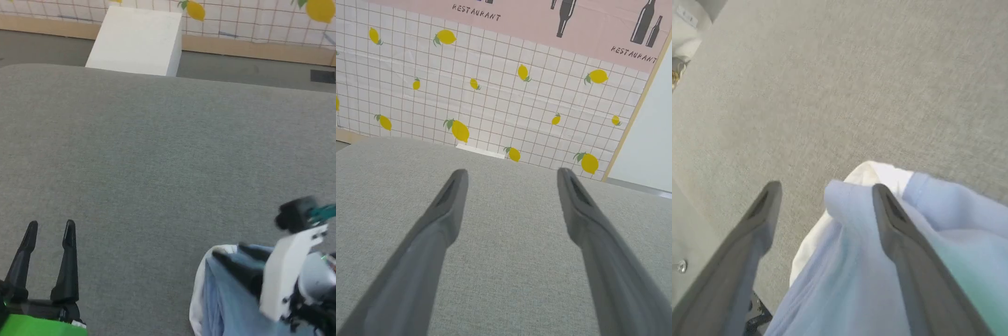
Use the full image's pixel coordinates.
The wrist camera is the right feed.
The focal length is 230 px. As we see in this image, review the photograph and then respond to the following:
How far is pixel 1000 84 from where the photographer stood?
152 millimetres

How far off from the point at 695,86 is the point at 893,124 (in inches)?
13.22

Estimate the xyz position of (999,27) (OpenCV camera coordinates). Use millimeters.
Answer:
(108, -96, 163)

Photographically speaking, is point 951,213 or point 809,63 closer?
point 951,213

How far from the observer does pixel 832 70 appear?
0.710 ft

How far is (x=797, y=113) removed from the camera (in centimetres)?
22.4

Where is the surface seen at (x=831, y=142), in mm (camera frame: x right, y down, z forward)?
(-7, -21, 197)

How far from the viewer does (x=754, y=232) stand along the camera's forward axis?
0.071 metres

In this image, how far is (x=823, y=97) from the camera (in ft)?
0.700

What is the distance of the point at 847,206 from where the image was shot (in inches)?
5.56

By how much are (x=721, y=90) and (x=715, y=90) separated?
0.016 m

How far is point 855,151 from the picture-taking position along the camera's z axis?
0.608ft

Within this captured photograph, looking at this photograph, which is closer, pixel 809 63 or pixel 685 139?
pixel 809 63

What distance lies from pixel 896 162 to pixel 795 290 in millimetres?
113

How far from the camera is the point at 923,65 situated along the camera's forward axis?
0.179m

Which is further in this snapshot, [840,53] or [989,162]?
[840,53]

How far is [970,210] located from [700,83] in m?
0.387
